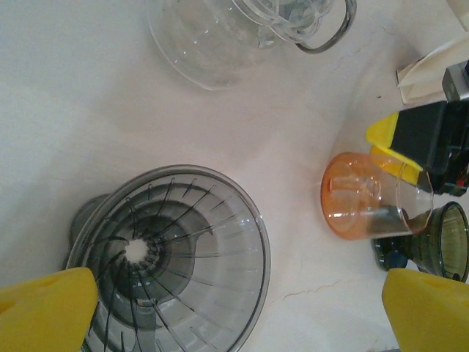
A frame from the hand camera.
From the camera's perspective, should a hand pushing the orange dripper at 363,205 sideways toward the gripper start on its right or left side? right
Starting your eye at the smoky grey dripper at 168,257 in the image and moving it to the orange dripper at 363,205, does your gaze move left or right? right
Which would a tape measure from the camera show a bigger reading for, the smoky grey dripper at 168,257 or the orange dripper at 363,205? the orange dripper
Would the orange dripper at 363,205 need a longer hook than the smoky grey dripper at 168,257 to pull it in to the camera? yes
